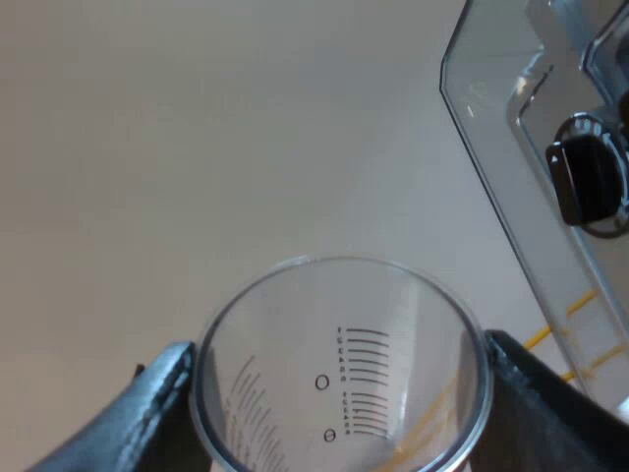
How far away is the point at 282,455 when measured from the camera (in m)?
0.152

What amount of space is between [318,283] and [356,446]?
53 millimetres

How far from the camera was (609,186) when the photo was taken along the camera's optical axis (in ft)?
0.511

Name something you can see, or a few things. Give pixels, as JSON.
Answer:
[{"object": "measuring glass", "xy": [339, 370]}]

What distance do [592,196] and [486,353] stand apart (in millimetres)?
75

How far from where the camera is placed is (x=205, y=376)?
0.105 metres

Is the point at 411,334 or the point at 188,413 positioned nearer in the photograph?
the point at 188,413

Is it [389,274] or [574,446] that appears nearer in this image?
[574,446]

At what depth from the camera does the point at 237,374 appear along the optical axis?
0.130 m

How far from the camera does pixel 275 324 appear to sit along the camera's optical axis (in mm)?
138

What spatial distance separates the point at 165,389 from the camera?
3.62 inches

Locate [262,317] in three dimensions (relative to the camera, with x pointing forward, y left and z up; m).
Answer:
(0.135, 0.013, -0.015)

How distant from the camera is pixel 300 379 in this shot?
0.479ft

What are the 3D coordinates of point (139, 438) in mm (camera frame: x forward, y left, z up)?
(79, 24, -25)

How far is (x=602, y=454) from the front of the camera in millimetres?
74

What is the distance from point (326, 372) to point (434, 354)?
0.028m

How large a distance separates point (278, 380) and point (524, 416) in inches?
2.61

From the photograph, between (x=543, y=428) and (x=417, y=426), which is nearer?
(x=543, y=428)
